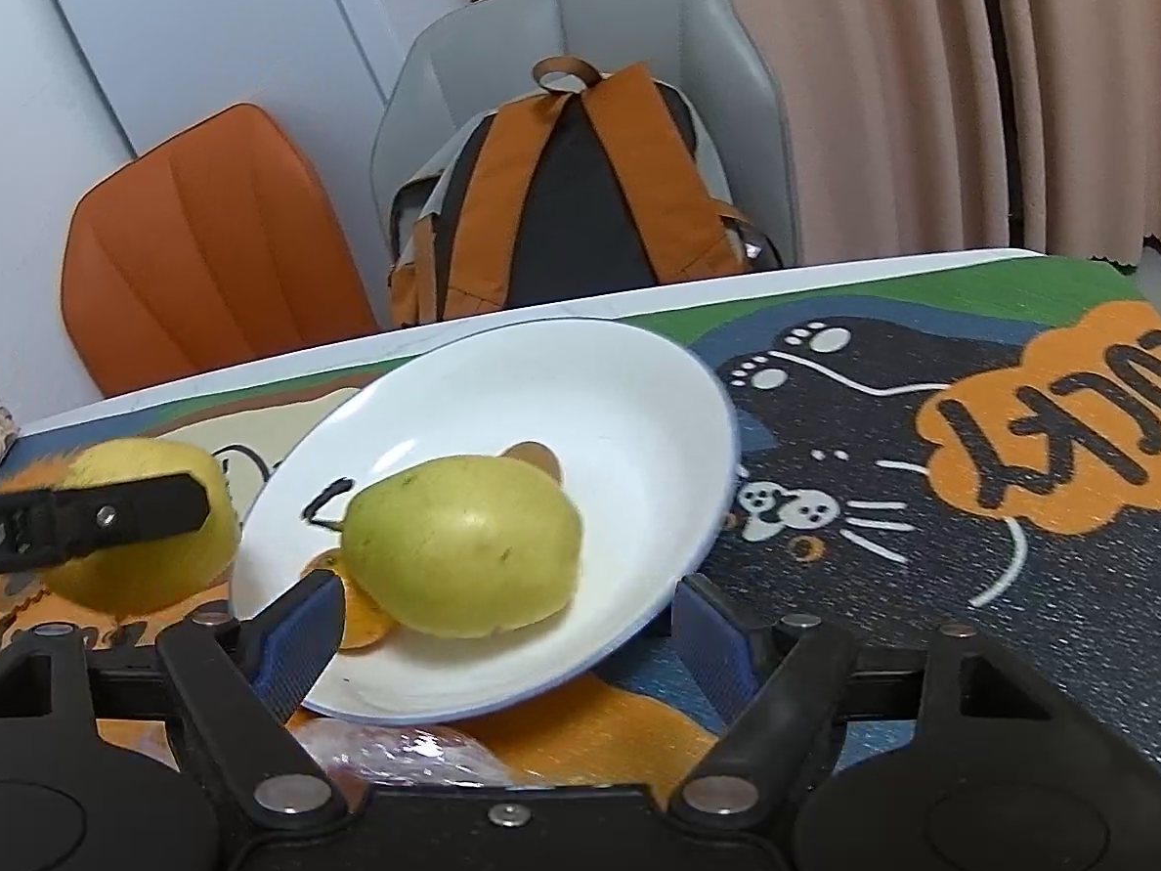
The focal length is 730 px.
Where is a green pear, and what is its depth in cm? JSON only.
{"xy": [465, 544], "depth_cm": 22.2}
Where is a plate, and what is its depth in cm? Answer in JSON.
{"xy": [684, 391], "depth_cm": 27.3}
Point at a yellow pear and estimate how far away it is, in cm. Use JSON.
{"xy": [147, 554], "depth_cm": 19.1}
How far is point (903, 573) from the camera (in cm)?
21.3
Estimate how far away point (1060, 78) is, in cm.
99.3
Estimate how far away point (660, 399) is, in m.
0.284
